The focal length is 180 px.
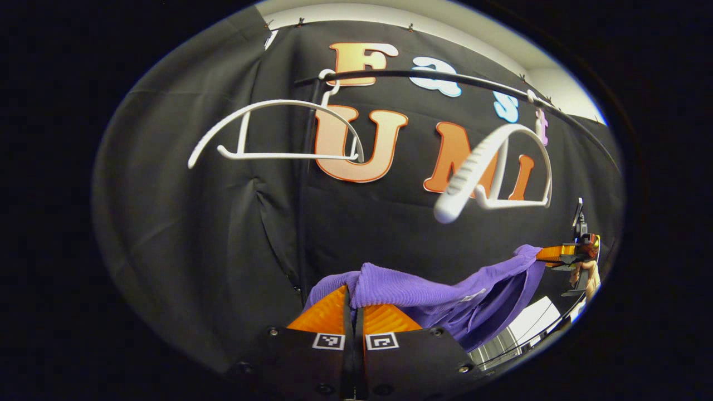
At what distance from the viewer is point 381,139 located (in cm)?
54.5

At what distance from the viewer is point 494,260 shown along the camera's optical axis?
0.740m

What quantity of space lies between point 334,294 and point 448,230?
72.5cm

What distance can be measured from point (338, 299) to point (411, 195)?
573mm

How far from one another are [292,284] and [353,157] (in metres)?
0.878

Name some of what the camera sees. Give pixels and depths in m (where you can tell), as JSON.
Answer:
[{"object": "black rail", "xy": [447, 76]}, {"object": "purple ribbed garment", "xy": [423, 290], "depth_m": 0.119}]

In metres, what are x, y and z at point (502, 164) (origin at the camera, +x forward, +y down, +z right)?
(0.088, -0.031, 0.099)

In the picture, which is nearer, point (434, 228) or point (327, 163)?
point (327, 163)

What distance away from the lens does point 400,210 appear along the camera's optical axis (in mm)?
656

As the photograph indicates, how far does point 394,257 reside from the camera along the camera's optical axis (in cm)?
75.8

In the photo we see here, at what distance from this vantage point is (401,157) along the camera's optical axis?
572 millimetres

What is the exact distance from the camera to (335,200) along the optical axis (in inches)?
25.47

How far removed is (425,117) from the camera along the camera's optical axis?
20.22 inches

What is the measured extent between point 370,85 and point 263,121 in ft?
1.347

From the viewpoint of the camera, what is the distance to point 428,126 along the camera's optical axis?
52.5 cm

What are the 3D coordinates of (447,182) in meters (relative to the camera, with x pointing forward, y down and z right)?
(0.594, -0.091, 0.331)

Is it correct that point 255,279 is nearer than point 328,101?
No
